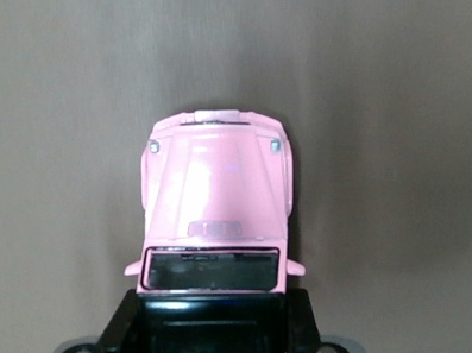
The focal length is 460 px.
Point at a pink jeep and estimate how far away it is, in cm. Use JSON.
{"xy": [215, 168], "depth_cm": 13.7}
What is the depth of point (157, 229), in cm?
13.7
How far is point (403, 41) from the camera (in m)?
0.15
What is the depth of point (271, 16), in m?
0.16
